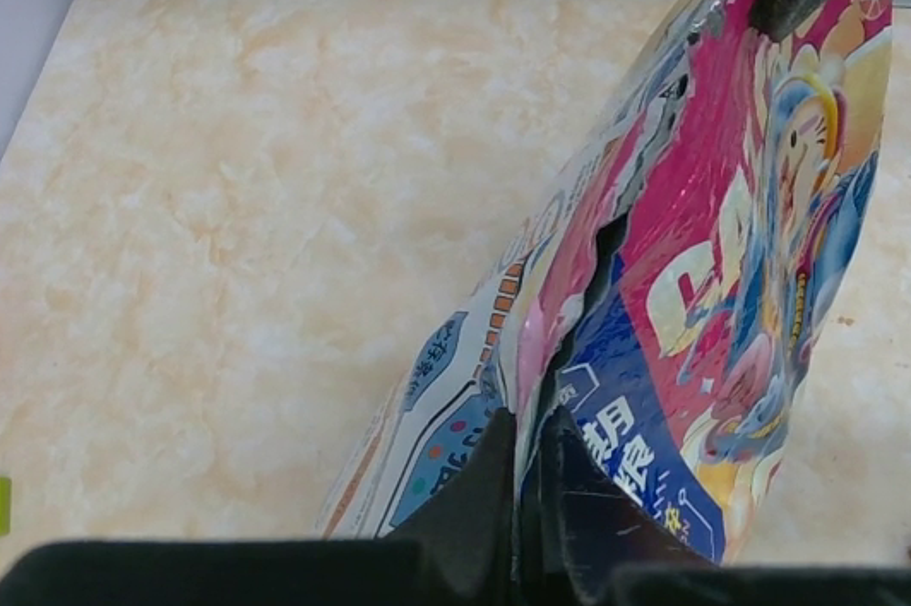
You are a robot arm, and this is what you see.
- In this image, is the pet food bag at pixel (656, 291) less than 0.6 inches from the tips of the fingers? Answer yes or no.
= no
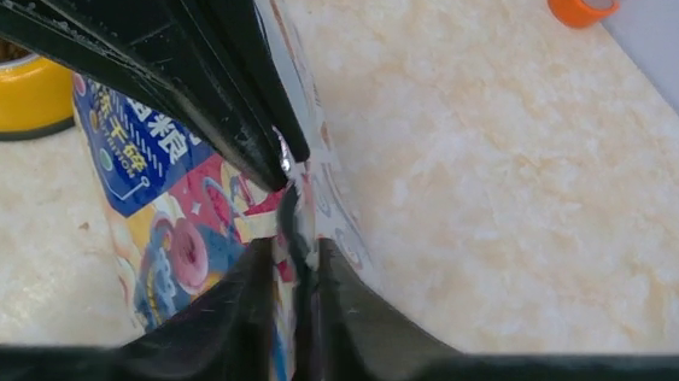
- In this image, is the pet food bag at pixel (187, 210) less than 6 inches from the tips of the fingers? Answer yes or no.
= yes
